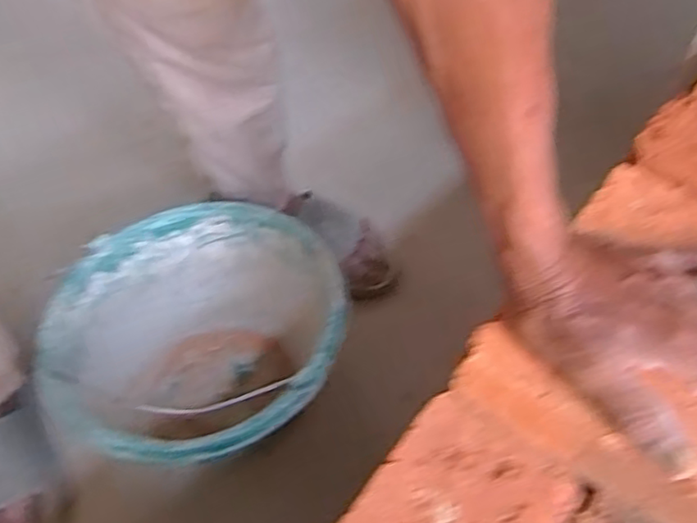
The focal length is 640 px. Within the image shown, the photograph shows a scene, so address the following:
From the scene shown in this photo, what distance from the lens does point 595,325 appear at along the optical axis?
323 mm

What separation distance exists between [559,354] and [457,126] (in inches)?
5.04

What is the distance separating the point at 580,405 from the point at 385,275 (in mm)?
499

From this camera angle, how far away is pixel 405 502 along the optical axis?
1.171 feet

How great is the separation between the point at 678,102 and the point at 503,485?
0.31 metres

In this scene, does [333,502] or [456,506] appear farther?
[333,502]

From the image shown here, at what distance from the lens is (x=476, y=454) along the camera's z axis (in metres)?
0.37

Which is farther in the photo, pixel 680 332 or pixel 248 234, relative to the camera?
pixel 248 234

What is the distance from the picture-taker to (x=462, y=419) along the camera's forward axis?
382mm

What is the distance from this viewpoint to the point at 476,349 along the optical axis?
0.36 meters

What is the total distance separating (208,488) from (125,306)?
9.45 inches

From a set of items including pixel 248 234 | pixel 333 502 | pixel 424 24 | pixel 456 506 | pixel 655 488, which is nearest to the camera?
pixel 424 24

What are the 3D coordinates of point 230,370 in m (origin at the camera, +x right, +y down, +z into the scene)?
(-0.139, 0.127, 0.754)

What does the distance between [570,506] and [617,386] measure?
3.18 inches

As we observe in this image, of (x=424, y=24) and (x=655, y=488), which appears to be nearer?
(x=424, y=24)

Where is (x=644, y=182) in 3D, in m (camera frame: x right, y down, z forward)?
(0.198, -0.053, 0.432)

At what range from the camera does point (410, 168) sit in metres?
1.68

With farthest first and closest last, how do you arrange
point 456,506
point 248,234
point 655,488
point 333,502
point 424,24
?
1. point 333,502
2. point 248,234
3. point 456,506
4. point 655,488
5. point 424,24

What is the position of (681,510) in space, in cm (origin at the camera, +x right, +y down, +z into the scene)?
(16.3, 12.2, 31.7)

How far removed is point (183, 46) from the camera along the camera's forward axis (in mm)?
537

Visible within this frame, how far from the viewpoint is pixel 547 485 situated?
36.2 cm

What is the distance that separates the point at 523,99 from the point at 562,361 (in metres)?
0.14

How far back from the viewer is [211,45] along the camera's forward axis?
542mm
